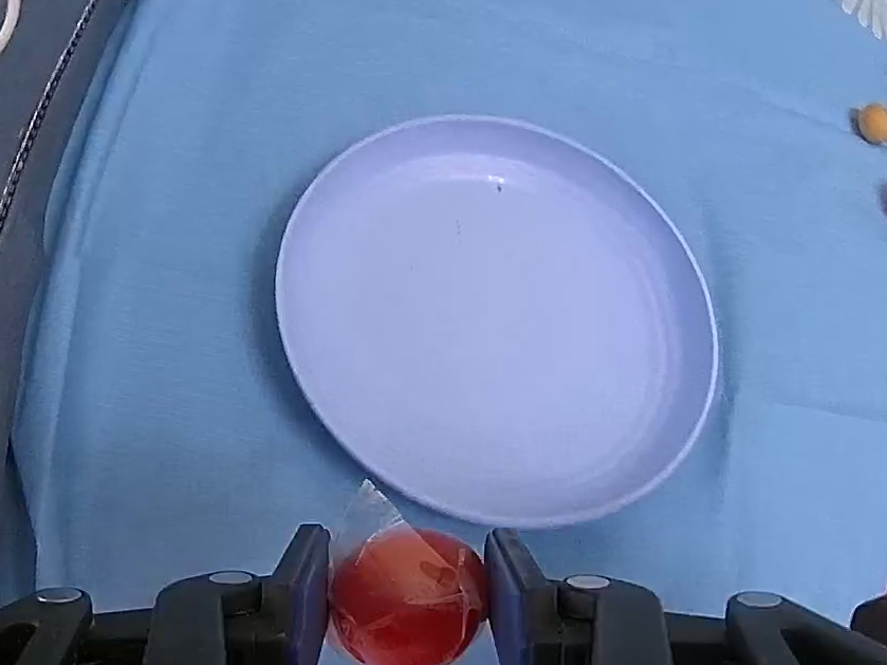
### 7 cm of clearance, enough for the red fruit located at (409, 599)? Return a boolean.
True

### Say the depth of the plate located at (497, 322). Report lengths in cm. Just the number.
34.4

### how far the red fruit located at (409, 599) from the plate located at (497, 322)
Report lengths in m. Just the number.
0.221

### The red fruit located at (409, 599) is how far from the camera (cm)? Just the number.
13.4

